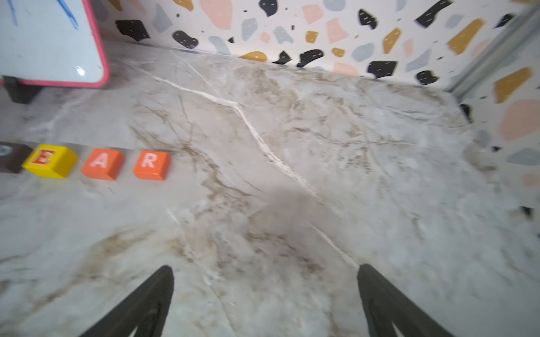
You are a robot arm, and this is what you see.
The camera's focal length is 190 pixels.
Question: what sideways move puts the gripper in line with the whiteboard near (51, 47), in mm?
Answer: 269 millimeters to the left

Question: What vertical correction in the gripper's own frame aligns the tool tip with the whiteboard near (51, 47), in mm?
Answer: 108 millimeters up

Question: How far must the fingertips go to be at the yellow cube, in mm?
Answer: 259 millimeters

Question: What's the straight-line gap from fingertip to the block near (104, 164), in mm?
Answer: 221 millimeters

